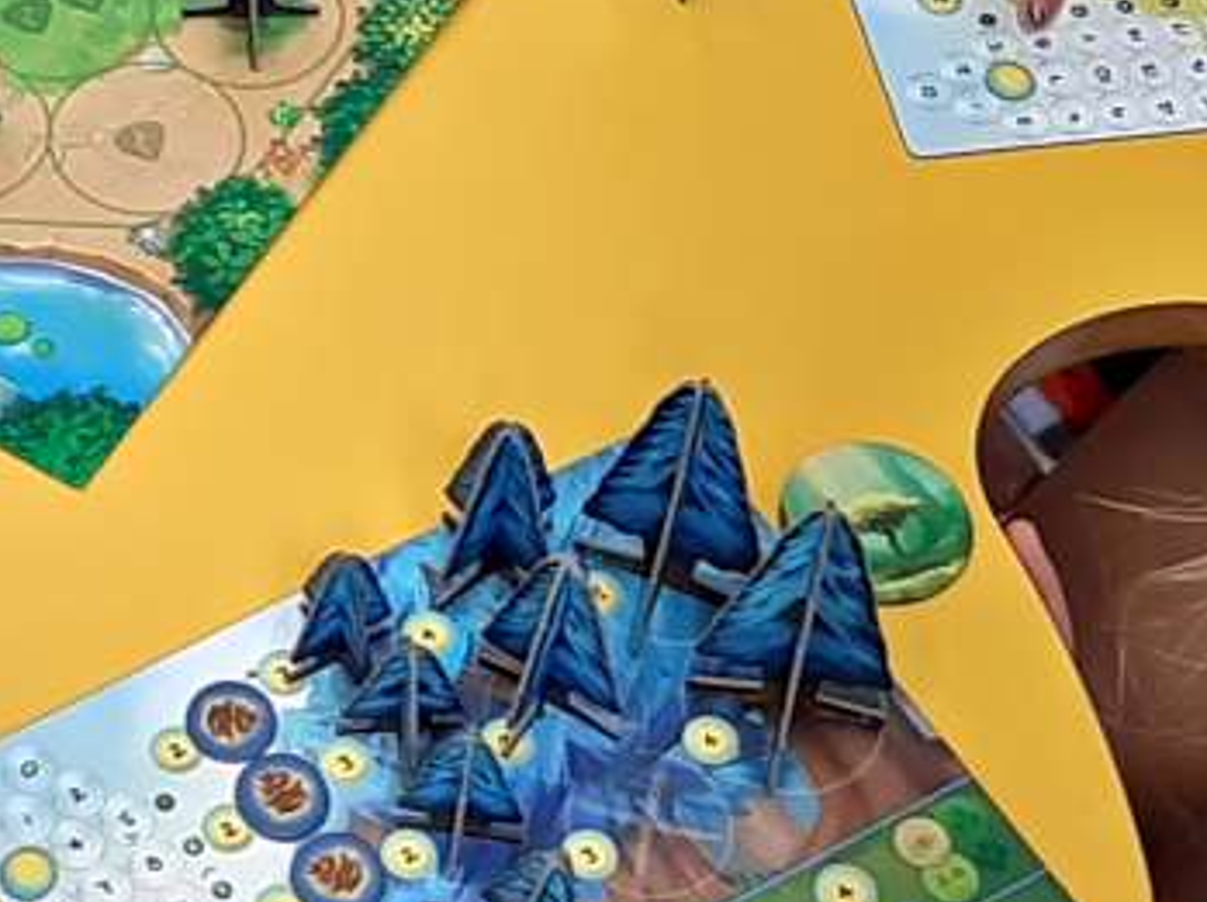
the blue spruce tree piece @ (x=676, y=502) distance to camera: 114 centimeters
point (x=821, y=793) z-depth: 113 centimeters
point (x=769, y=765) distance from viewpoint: 113 centimeters
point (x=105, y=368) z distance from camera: 118 centimeters
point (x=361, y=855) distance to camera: 111 centimeters
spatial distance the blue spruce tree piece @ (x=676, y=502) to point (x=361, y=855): 12 centimeters
